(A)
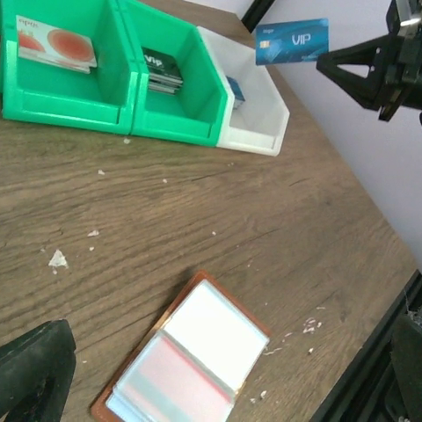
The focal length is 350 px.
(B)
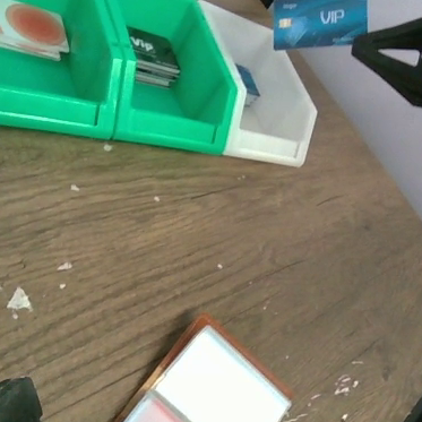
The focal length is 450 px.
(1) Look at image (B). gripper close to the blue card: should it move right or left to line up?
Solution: right
